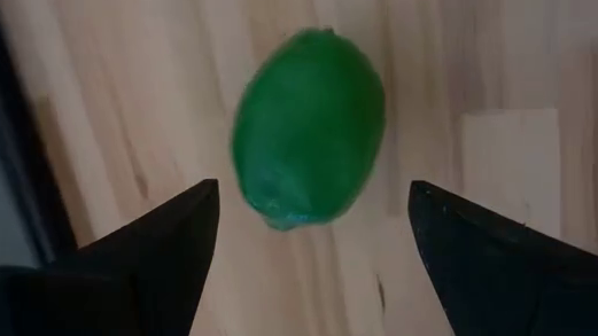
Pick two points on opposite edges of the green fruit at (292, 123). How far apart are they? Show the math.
Actual span ≈ 5.7 cm
Edges: (242, 98), (372, 163)
Span in the image = √((372 - 242)² + (163 - 98)²) = 145 px
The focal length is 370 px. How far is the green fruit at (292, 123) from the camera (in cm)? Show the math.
Distance = focal length × actual span / span in the image = 370 × 5.7 / 145 = 14.5 cm
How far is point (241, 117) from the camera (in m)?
0.147
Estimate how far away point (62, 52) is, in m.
0.220
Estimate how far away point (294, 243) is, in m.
0.218
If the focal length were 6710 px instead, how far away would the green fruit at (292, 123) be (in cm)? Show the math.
Distance = focal length × actual span / span in the image = 6710 × 5.7 / 145 = 263.8 cm
